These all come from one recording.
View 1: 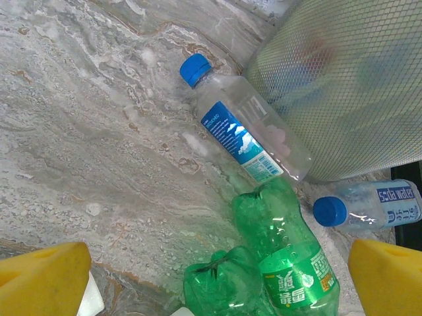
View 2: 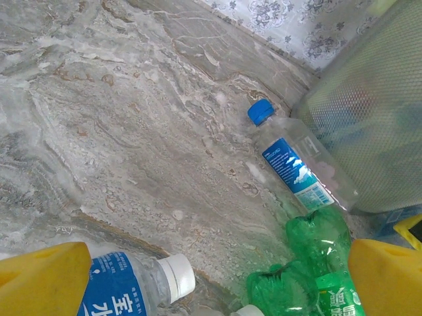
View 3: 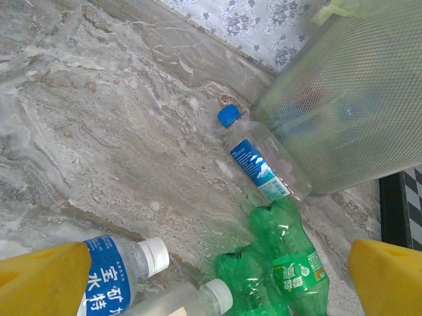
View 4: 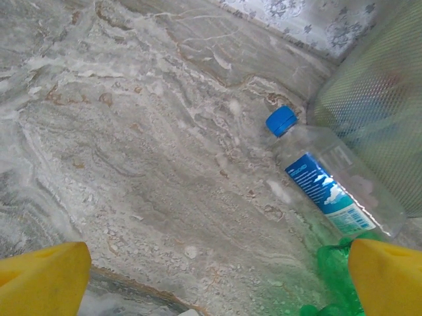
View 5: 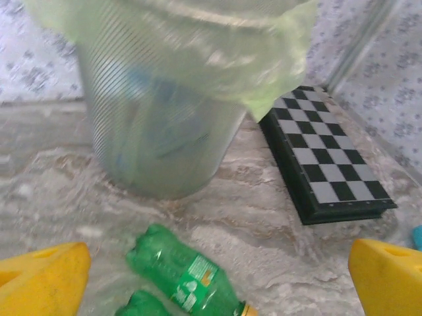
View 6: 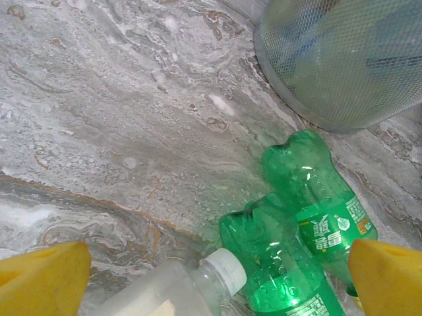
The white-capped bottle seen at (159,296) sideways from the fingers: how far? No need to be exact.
31 mm to the left
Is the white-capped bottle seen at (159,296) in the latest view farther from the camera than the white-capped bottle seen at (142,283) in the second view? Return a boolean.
false
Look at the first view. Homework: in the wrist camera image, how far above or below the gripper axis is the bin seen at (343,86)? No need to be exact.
34 mm up
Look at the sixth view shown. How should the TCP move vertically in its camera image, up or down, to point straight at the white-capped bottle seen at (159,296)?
down
